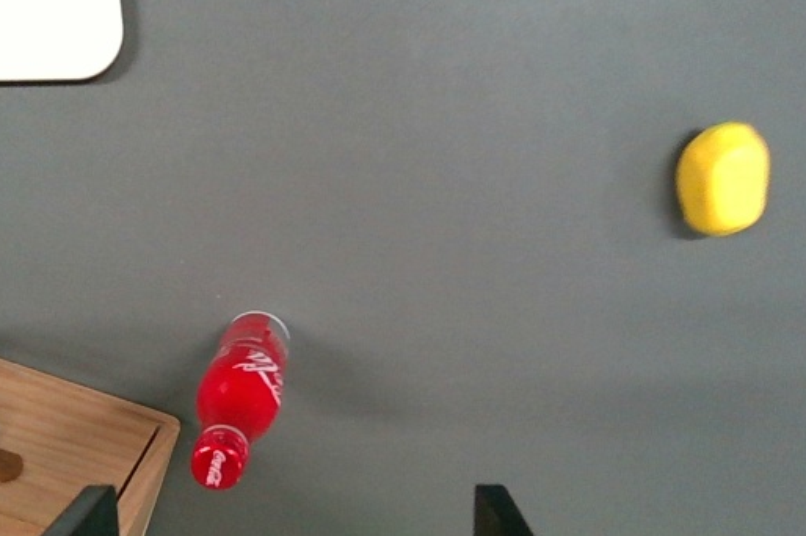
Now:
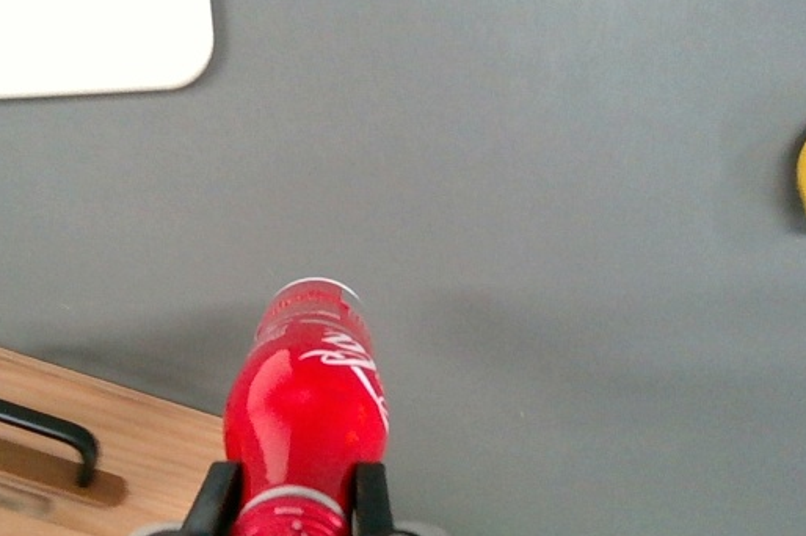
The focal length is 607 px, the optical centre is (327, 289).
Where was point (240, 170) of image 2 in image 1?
[152, 162]
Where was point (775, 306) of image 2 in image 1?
[659, 305]
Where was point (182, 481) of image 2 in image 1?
[80, 460]
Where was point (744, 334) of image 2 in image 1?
[631, 331]
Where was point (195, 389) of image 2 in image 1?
[108, 374]
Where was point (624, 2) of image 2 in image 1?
[517, 14]
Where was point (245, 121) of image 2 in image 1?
[156, 115]
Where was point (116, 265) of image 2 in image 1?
[30, 251]
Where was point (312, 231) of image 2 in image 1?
[222, 223]
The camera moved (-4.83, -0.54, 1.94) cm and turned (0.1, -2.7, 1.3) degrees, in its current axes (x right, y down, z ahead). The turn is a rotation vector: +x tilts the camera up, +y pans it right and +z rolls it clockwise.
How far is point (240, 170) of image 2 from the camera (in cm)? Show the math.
Same point in image 1: (152, 162)
Lens distortion: small
Corrected for the turn = (152, 162) rotated by (-0.1, 2.7, -1.3) degrees = (180, 168)
Shift in x = 180 - 240 = -60 px
Pixels from centre = 180 - 327 = -147 px
Depth = (focal length * move right - pixels from centre * move ahead) / shift = (607 * (-4.83) - (-147) * 1.94) / (-60) = (-2931.81 - (-285.18)) / (-60) = -2646.63 / (-60) = 44.1 cm
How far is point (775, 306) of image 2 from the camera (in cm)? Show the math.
Same point in image 1: (659, 305)
Lens distortion: small
Corrected for the turn = (659, 305) rotated by (-0.1, 2.7, -1.3) degrees = (697, 298)
Shift in x = 697 - 775 = -78 px
Pixels from centre = 697 - 327 = 370 px
Depth = (focal length * move right - pixels from centre * move ahead) / shift = (607 * (-4.83) - 370 * 1.94) / (-78) = (-2931.81 - 717.8) / (-78) = -3649.61 / (-78) = 46.8 cm
